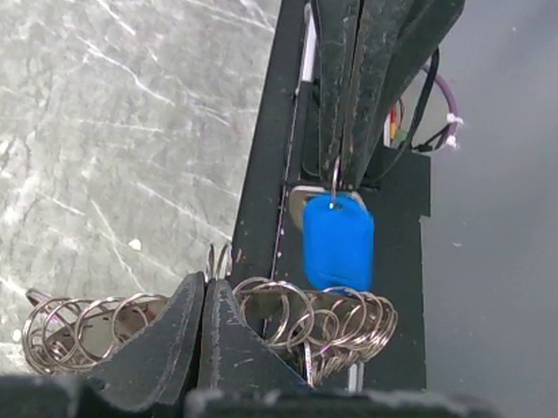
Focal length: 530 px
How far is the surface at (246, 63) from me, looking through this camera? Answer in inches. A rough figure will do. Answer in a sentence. Seen from the camera, the surface at (246, 63) lies at a depth of 21 in.
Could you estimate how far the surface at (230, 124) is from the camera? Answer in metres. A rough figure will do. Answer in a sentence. The estimated depth of the surface at (230, 124) from the camera is 0.48 m.
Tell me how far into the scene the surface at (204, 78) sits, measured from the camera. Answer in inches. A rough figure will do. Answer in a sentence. The surface at (204, 78) is at a depth of 20 in.
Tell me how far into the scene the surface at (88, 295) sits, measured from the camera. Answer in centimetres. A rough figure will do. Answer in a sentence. The z-distance from the camera to the surface at (88, 295) is 38 cm.
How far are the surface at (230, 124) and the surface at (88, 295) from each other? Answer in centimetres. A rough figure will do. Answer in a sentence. From the surface at (230, 124) to the surface at (88, 295) it is 20 cm.
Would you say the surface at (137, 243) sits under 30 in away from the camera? yes
